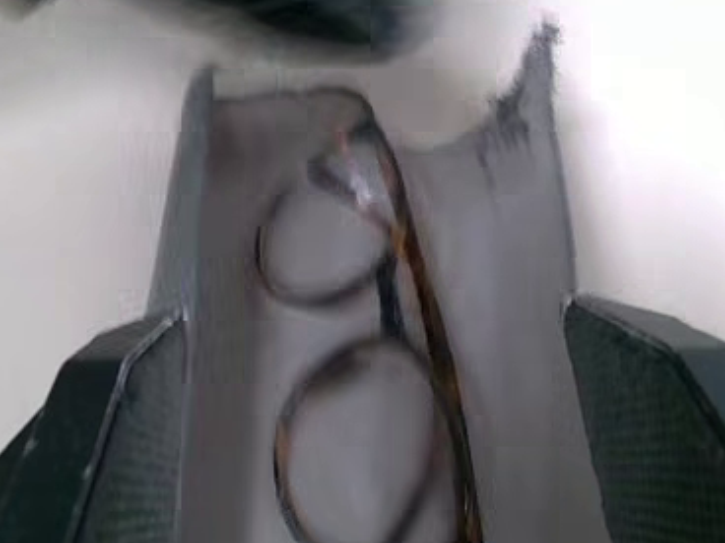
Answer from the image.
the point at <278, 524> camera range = 179 mm.
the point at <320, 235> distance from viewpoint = 221 mm.
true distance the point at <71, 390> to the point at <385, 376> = 135 mm.
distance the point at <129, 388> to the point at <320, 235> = 150 mm.
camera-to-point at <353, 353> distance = 204 mm.
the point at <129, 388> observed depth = 73 mm.
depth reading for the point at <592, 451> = 98 mm.
